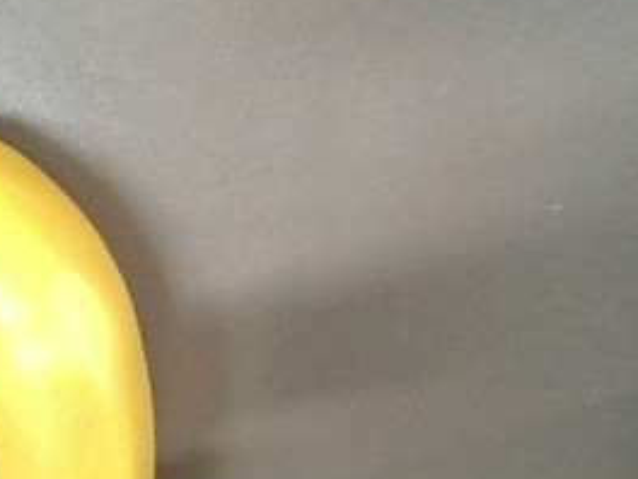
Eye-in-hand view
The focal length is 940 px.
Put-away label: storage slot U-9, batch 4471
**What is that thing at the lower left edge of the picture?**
It's a smooth, shiny yellow object with a rounded edge, only partly in view, and I can't tell exactly what it is.

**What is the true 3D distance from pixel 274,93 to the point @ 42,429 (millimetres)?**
approx. 93 mm

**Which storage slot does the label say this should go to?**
Slot U-9

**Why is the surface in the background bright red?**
The surface isn't red; it's grey.

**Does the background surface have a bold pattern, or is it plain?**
Plain, with a faint grain

